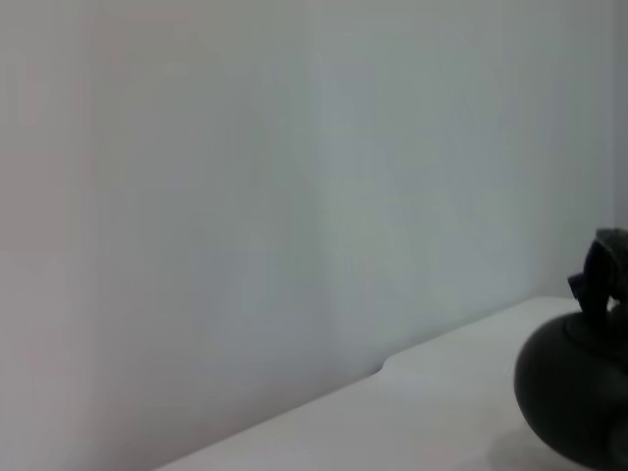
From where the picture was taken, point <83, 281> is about 476 mm away.
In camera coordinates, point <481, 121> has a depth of 805 mm.
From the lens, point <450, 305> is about 806 mm away.
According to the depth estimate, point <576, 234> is 1013 mm from the camera.
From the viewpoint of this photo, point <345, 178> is 653 mm away.
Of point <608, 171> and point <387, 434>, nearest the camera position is point <387, 434>.
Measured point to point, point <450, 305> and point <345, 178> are 266 mm apart.
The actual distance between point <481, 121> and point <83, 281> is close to 559 mm.
